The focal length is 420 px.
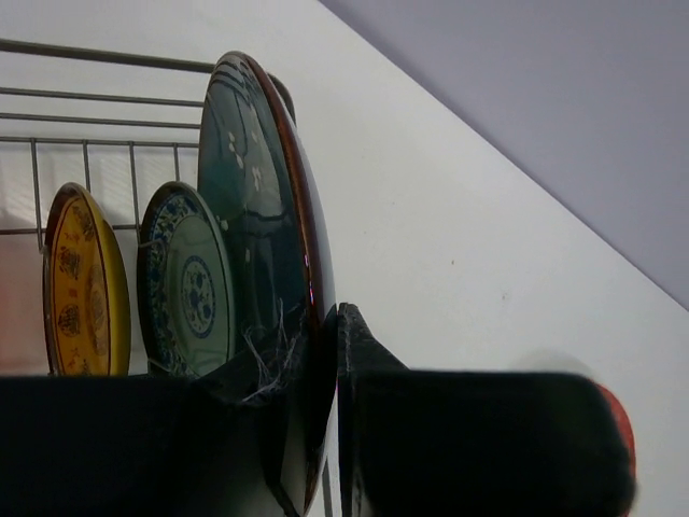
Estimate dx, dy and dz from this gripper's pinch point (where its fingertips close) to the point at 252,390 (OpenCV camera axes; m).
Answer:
(-0.010, 0.005, -0.078)

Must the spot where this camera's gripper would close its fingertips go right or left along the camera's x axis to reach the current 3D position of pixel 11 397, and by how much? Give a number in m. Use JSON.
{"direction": "left", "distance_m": 0.020}

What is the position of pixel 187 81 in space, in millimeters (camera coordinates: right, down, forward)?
(-130, -150, 348)

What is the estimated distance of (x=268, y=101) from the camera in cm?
14.7

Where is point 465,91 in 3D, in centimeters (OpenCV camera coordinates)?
(12.6, -18.0, 44.0)

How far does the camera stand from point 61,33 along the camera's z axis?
0.311 m

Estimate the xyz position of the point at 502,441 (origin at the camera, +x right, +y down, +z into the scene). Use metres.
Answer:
(0.012, 0.013, 0.031)

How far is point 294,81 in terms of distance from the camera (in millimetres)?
387

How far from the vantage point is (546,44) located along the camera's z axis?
1.154 ft

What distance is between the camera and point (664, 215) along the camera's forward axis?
18.54 inches

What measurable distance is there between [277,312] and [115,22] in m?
0.308

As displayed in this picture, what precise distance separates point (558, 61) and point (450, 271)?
0.215 metres

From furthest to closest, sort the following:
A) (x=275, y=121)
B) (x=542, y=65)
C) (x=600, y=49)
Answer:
1. (x=542, y=65)
2. (x=600, y=49)
3. (x=275, y=121)

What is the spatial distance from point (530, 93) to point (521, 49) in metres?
0.051

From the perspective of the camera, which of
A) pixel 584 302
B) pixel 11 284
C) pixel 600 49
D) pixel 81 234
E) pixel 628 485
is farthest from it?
pixel 584 302

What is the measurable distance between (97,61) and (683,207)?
1.880 feet

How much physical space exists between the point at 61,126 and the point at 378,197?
0.876 feet

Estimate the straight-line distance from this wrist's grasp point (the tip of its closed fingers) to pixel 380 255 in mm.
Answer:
269

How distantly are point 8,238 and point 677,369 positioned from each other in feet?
2.667

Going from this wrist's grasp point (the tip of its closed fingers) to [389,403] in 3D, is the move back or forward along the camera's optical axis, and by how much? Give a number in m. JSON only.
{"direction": "back", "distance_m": 0.117}

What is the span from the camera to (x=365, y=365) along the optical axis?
8.6 centimetres

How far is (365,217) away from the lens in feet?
1.343

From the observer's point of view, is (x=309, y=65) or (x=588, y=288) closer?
(x=309, y=65)

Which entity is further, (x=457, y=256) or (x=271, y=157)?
(x=457, y=256)

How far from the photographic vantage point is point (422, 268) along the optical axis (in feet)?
1.423

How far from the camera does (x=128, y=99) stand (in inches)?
12.86

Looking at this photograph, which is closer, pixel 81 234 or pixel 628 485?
pixel 628 485
